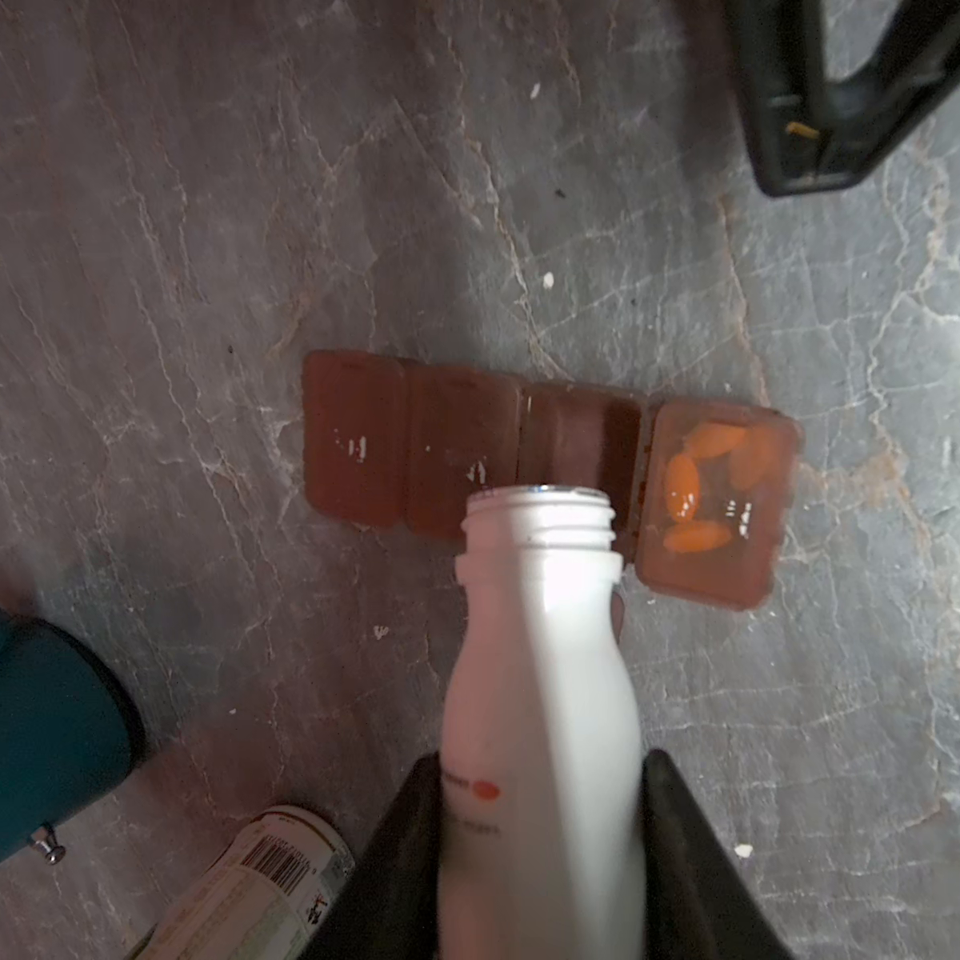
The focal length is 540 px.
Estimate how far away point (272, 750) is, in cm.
20.2
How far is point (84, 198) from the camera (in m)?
0.168
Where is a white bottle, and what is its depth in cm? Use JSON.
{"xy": [543, 882], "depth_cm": 7.3}
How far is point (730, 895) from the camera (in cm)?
6.4
